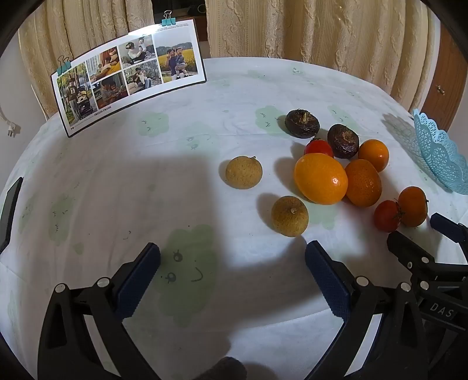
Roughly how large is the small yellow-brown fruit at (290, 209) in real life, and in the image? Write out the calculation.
Real size ≈ 2.6 cm
Endpoints: (290, 195), (290, 236)
Size in the image = 236 − 195 = 41 px
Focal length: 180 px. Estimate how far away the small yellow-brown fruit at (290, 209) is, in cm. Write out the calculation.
Distance from the camera = focal length × real size ÷ size in the image = 180 × 2.6 ÷ 41 = 11.4 cm
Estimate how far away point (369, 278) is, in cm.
9.4
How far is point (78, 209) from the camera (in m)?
0.133
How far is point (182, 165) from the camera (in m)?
0.161
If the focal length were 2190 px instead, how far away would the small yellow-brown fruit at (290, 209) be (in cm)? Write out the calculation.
Distance from the camera = focal length × real size ÷ size in the image = 2190 × 2.6 ÷ 41 = 138.9 cm
